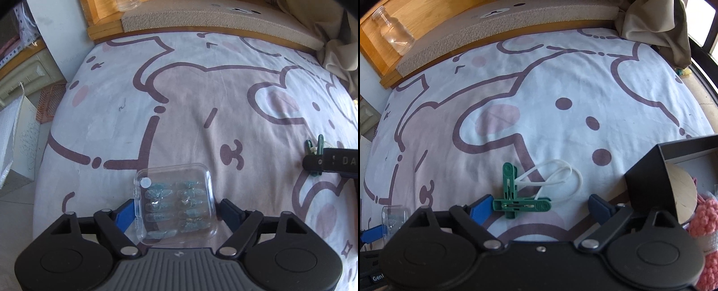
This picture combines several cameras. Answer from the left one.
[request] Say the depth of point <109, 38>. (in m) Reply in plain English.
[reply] Looks like 0.284 meters.
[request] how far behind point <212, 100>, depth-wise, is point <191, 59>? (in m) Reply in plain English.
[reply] 0.039 meters farther.
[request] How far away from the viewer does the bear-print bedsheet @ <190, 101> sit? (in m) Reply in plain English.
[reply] Looks like 0.203 meters.
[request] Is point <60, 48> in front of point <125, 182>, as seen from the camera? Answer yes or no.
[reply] No.
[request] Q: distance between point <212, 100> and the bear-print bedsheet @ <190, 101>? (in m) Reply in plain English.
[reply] About 0.029 meters.
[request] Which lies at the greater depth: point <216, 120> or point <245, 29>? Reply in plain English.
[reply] Looks like point <245, 29>.
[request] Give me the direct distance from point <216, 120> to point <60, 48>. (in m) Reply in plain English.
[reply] They're about 0.434 meters apart.
